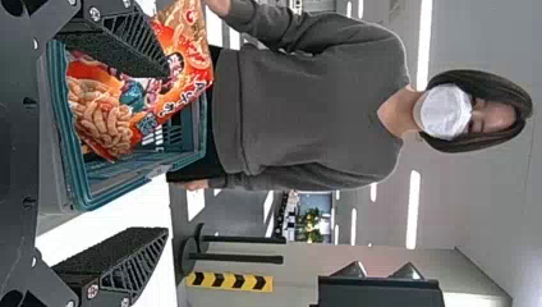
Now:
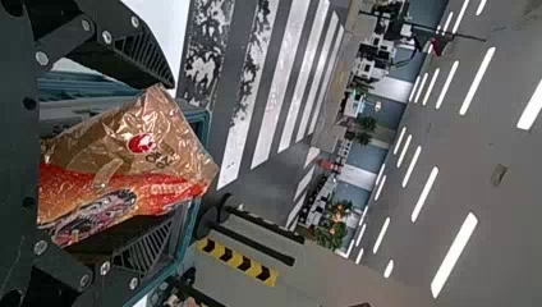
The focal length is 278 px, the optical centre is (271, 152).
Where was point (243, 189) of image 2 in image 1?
[213, 216]
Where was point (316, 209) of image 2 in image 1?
[287, 225]
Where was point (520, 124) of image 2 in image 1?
[419, 87]
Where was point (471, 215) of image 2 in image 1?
[413, 172]
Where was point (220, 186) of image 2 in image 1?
[191, 217]
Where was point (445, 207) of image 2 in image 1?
[393, 176]
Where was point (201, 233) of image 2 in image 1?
[186, 266]
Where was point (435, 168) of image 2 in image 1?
hidden
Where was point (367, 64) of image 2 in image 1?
hidden
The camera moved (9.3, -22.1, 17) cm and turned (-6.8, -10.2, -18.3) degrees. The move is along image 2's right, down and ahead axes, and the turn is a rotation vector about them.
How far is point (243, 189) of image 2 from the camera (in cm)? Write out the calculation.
Match in image 1: (213, 216)
Lens distortion: small
With the camera's turn undone = (213, 216) rotated by (6.8, 10.2, 18.3) degrees = (252, 169)
Disparity in y = 169 - 189 = -20 px
Pixels from centre = 169 - 152 = 17 px
Depth = (focal length * move down - pixels from centre * move ahead) / disparity = (278 * (-22.1) - 17 * 17) / (-20) = (-6143.8 - 289) / (-20) = -6432.8 / (-20) = 321.6 cm
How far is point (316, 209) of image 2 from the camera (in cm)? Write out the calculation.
Match in image 1: (287, 225)
Lens distortion: small
With the camera's turn undone = (287, 225) rotated by (6.8, 10.2, 18.3) degrees = (317, 201)
Disparity in y = 201 - 209 = -8 px, too small to triangulate
Depth ~ 968.1 cm
